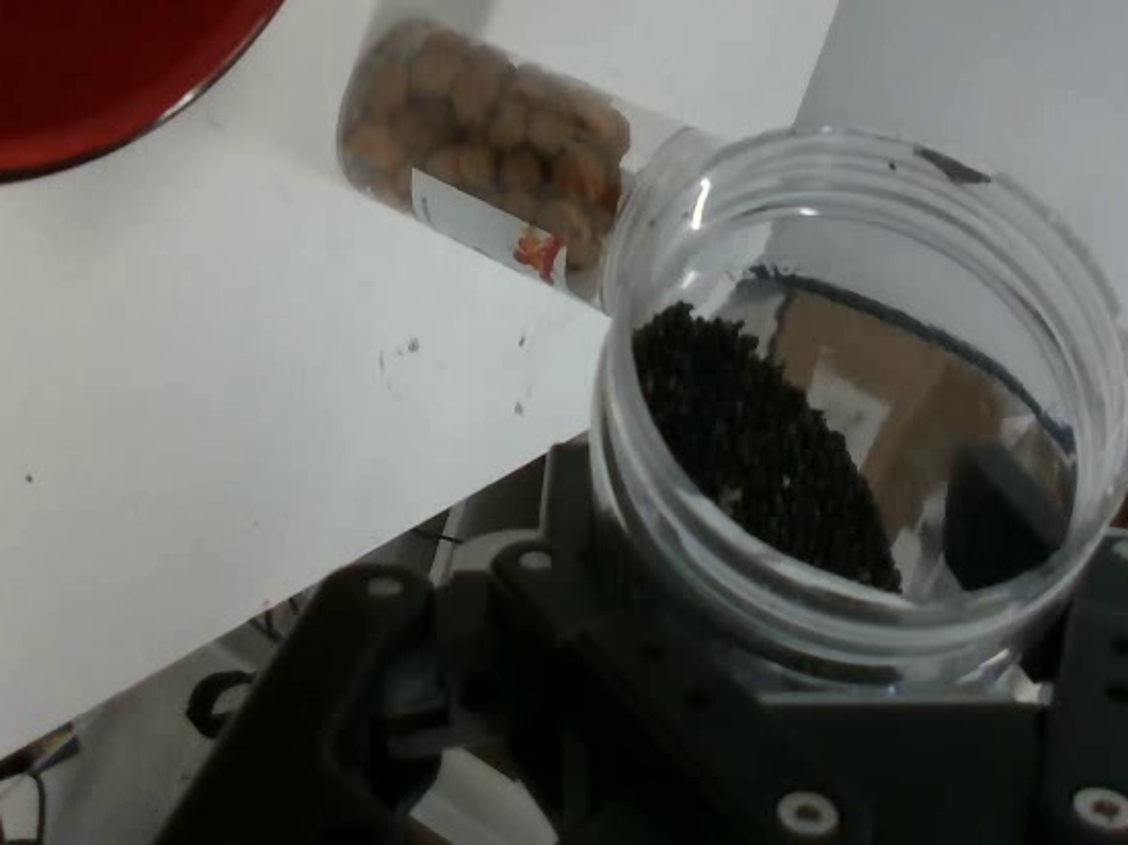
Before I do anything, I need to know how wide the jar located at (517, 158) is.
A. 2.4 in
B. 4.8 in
A
